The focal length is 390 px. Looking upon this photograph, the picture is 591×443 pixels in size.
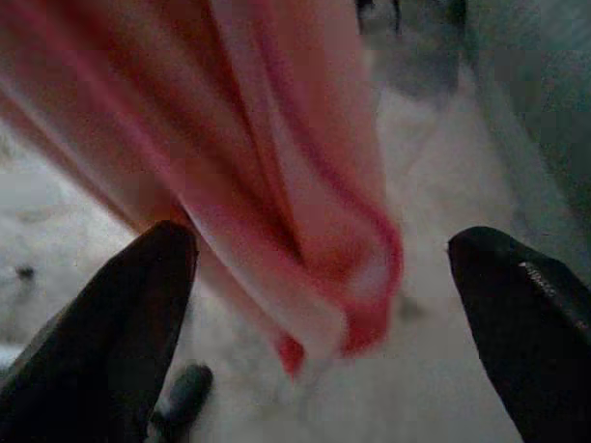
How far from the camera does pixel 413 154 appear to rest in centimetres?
85.6

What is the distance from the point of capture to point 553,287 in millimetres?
68

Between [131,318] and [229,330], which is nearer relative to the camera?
[131,318]

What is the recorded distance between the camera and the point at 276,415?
25.45 inches

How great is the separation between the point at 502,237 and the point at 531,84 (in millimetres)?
460

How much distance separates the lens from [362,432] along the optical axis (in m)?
0.612

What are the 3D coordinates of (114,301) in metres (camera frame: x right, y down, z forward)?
(-0.031, 0.014, 0.066)

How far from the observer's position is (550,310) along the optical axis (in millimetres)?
67

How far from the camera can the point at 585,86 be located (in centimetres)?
38.2

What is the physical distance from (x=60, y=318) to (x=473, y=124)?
36.96 inches

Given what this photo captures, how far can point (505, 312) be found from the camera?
3.08 inches

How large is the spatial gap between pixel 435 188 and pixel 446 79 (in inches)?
11.63

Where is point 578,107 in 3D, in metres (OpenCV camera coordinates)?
(0.285, -0.114, 0.389)

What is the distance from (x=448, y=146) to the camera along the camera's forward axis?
0.852m

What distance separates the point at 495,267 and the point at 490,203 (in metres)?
0.799

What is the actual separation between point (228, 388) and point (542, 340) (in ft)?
2.256

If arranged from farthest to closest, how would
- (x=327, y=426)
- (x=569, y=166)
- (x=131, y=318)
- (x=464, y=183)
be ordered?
(x=464, y=183) → (x=327, y=426) → (x=569, y=166) → (x=131, y=318)

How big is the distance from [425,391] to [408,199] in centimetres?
37.3

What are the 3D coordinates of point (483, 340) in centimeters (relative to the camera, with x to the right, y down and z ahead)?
(4.2, 2.6, 8.7)

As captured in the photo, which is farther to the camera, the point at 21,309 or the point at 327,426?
the point at 21,309

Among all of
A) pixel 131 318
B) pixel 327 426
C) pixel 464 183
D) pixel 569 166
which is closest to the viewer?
pixel 131 318

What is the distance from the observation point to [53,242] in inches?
35.40
